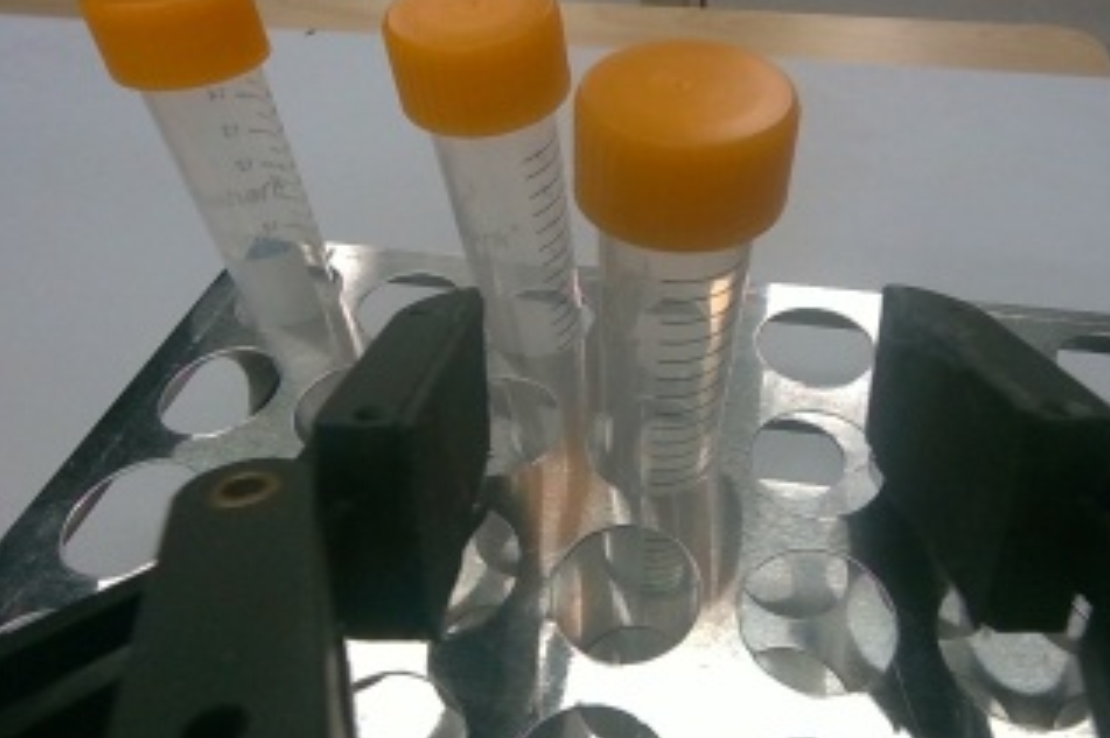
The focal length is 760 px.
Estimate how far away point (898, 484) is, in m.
0.089
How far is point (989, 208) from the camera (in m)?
0.269
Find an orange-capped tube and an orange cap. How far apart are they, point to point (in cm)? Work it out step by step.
Orange-capped tube: pixel (684, 103), depth: about 6.8 cm
Orange cap: pixel (169, 12), depth: about 9.6 cm
Offset in the image plane: about 6.7 cm
Depth offset = 9.6 - 6.8 = 2.8 cm
Straight-line distance = sqrt(offset in the image plane^2 + depth offset^2) = sqrt(6.7^2 + 2.8^2) = 7.3 cm
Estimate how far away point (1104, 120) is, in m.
0.306
